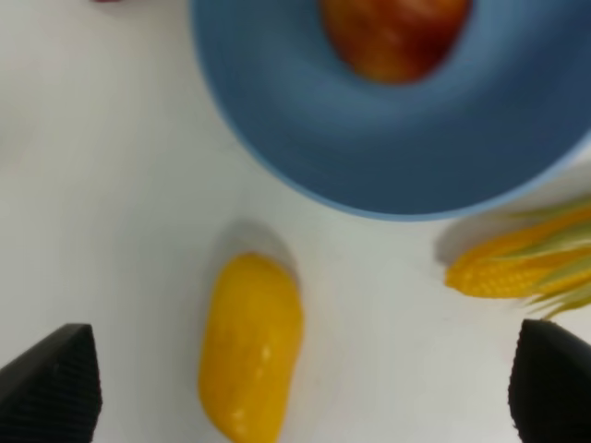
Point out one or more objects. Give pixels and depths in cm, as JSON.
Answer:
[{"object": "pomegranate", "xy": [392, 38], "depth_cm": 27.2}, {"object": "bowl", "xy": [369, 149], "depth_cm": 32.3}]

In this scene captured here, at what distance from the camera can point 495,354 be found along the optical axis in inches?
13.03

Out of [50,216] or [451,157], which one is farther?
[50,216]

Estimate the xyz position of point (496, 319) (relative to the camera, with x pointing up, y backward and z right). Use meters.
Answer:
(-0.056, -0.329, 0.119)

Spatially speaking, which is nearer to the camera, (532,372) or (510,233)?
(532,372)

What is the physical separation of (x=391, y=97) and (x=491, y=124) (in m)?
0.061

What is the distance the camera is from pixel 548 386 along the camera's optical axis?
10.7 centimetres

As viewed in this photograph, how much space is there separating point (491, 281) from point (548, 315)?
4.9cm

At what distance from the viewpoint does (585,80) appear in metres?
0.250

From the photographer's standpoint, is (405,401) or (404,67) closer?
(404,67)

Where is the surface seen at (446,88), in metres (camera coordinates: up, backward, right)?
(0.078, -0.321, 0.088)

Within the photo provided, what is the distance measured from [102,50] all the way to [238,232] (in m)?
0.159

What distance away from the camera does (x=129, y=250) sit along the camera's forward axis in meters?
0.392

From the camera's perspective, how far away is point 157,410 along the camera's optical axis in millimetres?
398

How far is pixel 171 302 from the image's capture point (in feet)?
1.269

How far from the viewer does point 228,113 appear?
0.929 ft

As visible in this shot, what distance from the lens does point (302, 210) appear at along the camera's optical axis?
35.4 centimetres

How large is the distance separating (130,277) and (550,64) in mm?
292
